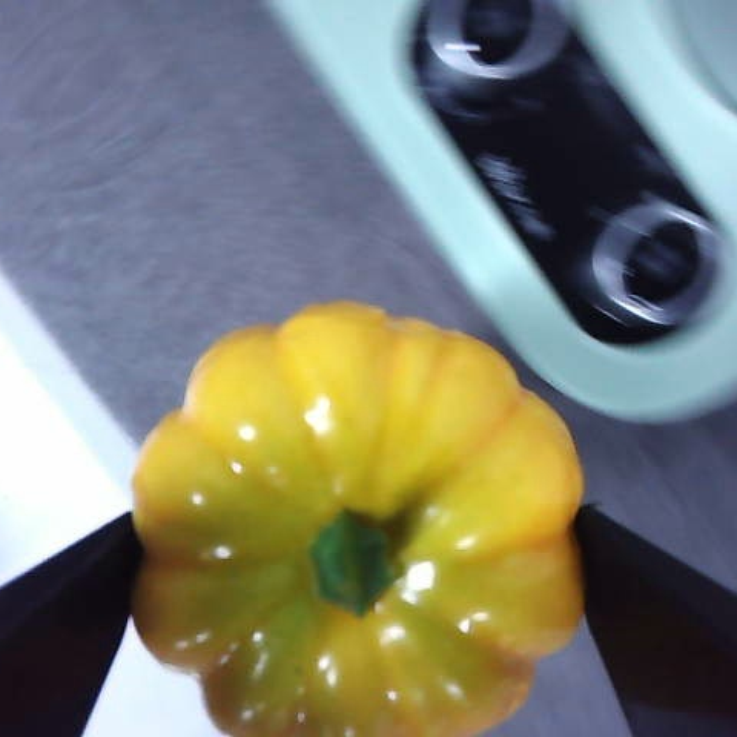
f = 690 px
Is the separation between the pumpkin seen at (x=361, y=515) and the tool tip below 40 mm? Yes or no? yes
